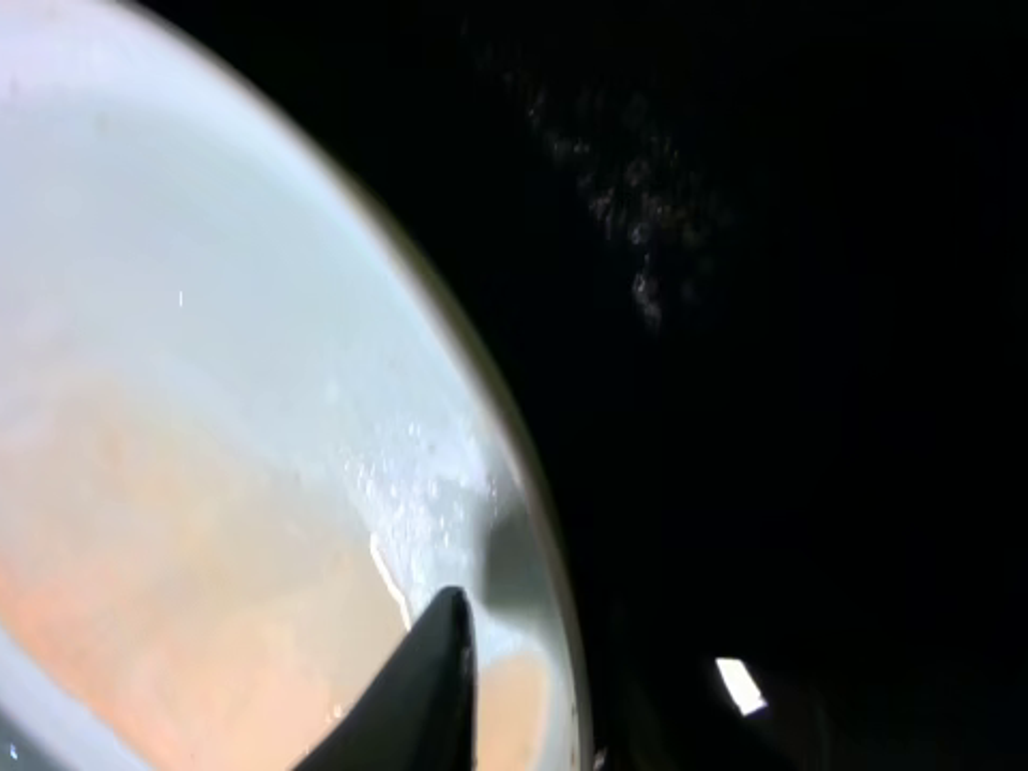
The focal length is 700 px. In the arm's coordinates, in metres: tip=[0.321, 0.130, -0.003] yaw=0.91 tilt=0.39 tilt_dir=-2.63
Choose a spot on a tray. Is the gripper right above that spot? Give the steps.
Tray: pixel (161, 365)
Where the gripper would land: (537, 606)
Gap right in the image ≈ -0.070 m
Gap up in the image ≈ 0.030 m
Image right, in the arm's axes = (cos(yaw), sin(yaw)) = (cos(0.91), sin(0.91)) = (0.614, 0.790)
Image up, in the arm's axes = (-sin(yaw), cos(yaw)) = (-0.790, 0.614)
Move = gap right × image right + gap up × image up = -0.070 × (0.614, 0.790) + 0.030 × (-0.790, 0.614) = (-0.067, -0.037) m
Target = tip + move = (0.321, 0.130) + (-0.067, -0.037) = (0.254, 0.093) m
Distance to move = √((-0.067)² + (-0.037)²) = 0.077 m
Lined up (within 0.02 m)? 0.077 ≥ 0.02, so no
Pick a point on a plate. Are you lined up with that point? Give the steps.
Plate: pixel (161, 429)
Where the gripper would land: (537, 606)
Gap right in the image ≈ -0.072 m
Gap up in the image ≈ 0.018 m
Image right, in the arm's axes = (cos(yaw), sin(yaw)) = (cos(0.91), sin(0.91)) = (0.614, 0.790)
Image up, in the arm's axes = (-sin(yaw), cos(yaw)) = (-0.790, 0.614)
Move = gap right × image right + gap up × image up = -0.072 × (0.614, 0.790) + 0.018 × (-0.790, 0.614) = (-0.058, -0.046) m
Target = tip + move = (0.321, 0.130) + (-0.058, -0.046) = (0.263, 0.084) m
Distance to move = √((-0.058)² + (-0.046)²) = 0.074 m
Lined up (within 0.02 m)? 0.074 ≥ 0.02, so no
